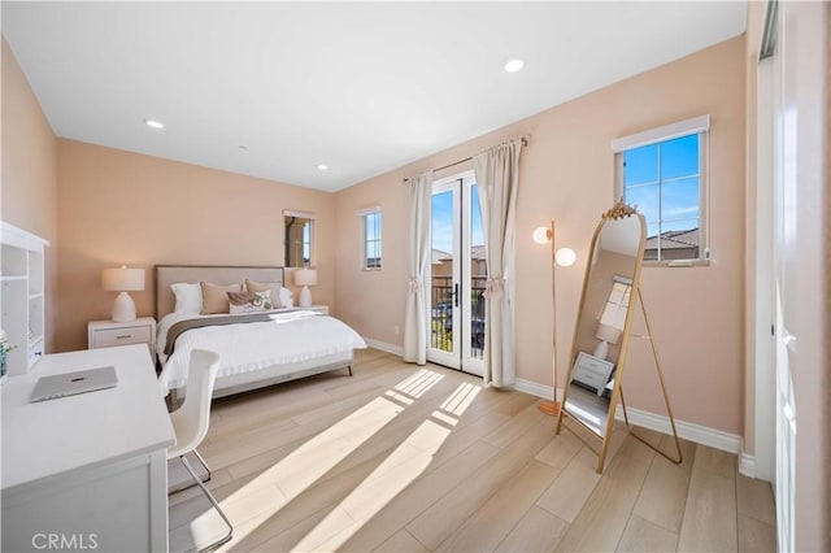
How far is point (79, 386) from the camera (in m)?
1.323
